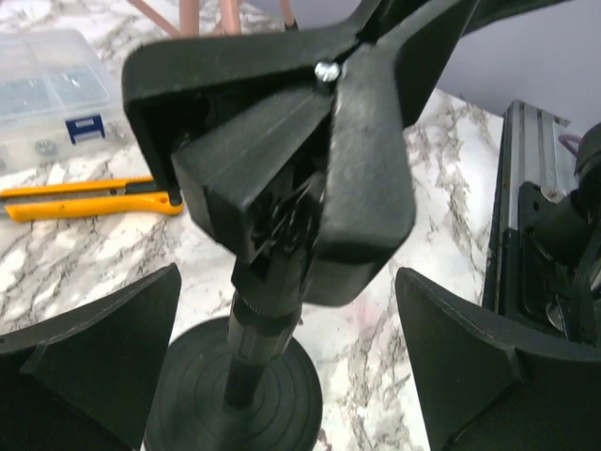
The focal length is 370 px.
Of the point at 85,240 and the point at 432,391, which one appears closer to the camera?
the point at 432,391

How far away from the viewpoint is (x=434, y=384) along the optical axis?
0.357 ft

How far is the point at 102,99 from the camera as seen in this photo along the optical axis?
1.016ft

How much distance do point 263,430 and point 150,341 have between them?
0.124 meters

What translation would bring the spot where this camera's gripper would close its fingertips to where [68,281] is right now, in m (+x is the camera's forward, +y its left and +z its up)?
(0.105, 0.157, -0.017)

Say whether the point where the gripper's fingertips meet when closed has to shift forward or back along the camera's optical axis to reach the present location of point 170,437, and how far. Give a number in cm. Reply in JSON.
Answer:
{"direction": "forward", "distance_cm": 5.3}

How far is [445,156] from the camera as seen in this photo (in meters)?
0.455

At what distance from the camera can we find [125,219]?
29.5cm

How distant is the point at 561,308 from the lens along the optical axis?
333mm

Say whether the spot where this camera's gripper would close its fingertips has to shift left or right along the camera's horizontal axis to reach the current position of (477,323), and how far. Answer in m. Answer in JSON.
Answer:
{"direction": "right", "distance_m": 0.049}

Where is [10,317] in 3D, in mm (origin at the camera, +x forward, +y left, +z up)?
(232, 187, -55)

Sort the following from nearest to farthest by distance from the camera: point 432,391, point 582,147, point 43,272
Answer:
point 432,391, point 43,272, point 582,147

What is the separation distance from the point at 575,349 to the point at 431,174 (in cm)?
38.1

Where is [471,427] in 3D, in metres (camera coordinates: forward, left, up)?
(0.084, -0.039, -0.046)

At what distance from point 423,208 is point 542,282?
13.1 centimetres

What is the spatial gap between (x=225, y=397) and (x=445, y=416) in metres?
0.147

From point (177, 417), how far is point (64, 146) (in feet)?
0.784

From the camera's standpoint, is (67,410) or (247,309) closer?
(67,410)

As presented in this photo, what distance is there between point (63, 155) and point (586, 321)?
485 mm

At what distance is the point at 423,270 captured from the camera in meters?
0.335

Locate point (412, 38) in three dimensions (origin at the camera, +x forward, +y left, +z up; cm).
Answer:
(6.4, -1.9, 3.4)

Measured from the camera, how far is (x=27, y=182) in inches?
11.62

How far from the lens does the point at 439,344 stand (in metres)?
0.104

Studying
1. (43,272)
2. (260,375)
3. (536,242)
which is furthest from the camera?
(536,242)

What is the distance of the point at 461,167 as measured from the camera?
0.448m

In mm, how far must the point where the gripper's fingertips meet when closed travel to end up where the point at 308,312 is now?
142

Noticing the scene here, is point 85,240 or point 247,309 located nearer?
point 247,309
